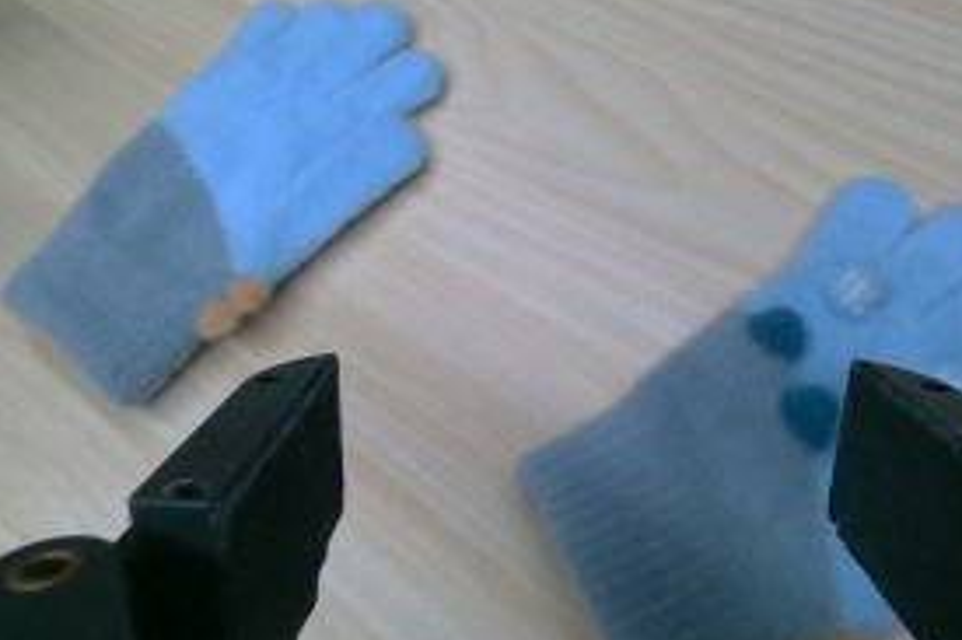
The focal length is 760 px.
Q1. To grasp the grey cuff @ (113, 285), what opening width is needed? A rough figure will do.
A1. about 54 mm

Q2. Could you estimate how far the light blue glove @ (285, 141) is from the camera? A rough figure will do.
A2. about 211 mm

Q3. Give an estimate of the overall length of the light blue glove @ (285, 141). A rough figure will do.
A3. about 133 mm

